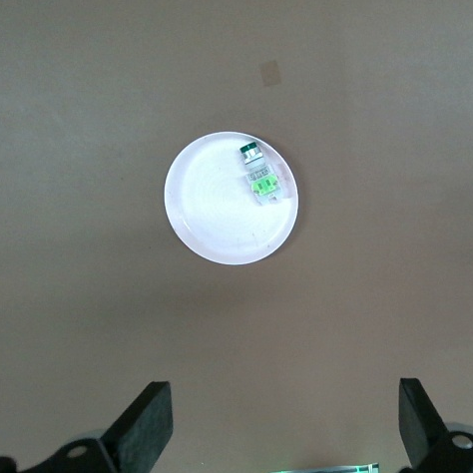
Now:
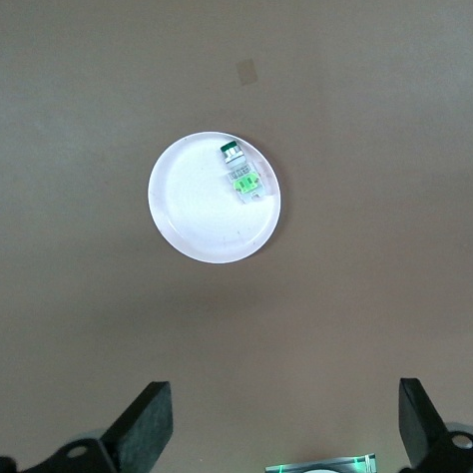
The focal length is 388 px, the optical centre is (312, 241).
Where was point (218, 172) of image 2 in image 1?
[236, 172]
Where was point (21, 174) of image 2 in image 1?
[36, 166]
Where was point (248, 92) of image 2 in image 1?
[271, 93]
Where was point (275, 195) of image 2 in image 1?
[293, 198]
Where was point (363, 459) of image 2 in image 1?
[366, 468]
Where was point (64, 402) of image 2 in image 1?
[66, 399]
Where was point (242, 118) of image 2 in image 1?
[263, 119]
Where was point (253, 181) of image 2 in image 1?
[272, 183]
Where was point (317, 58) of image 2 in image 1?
[342, 62]
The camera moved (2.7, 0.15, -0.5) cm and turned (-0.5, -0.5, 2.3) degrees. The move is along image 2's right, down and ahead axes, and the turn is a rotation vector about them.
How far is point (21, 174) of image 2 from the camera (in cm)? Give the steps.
In image 1: (36, 166)
Lens distortion: small
Without the rotation = (36, 166) rotated by (0.5, 0.5, -2.3) degrees = (38, 174)
Shift in x = 38 − 21 = 17 px
Pixels from centre = 38 − 312 = -274 px
Depth = (focal length × move right − pixels from centre × move ahead) ÷ shift = (388 × 2.7 − (-274) × (-0.5)) ÷ 17 = (1047.6 − 137) ÷ 17 = 910.6 ÷ 17 = 53.6 cm
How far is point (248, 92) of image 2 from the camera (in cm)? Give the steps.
In image 1: (271, 93)
Lens distortion: small
Without the rotation = (271, 93) rotated by (0.5, 0.5, -2.3) degrees = (268, 91)
Shift in x = 268 − 248 = 20 px
Pixels from centre = 268 − 312 = -44 px
Depth = (focal length × move right − pixels from centre × move ahead) ÷ shift = (388 × 2.7 − (-44) × (-0.5)) ÷ 20 = (1047.6 − 22) ÷ 20 = 1025.6 ÷ 20 = 51.3 cm
